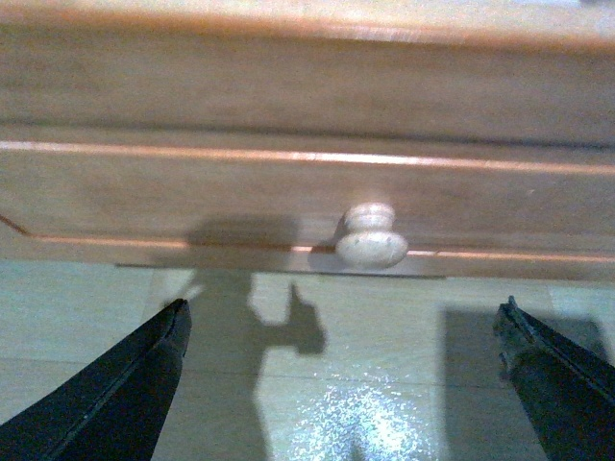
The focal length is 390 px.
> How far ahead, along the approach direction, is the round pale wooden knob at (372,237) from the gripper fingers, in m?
0.025 meters.
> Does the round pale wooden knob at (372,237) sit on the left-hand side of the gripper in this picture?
No.
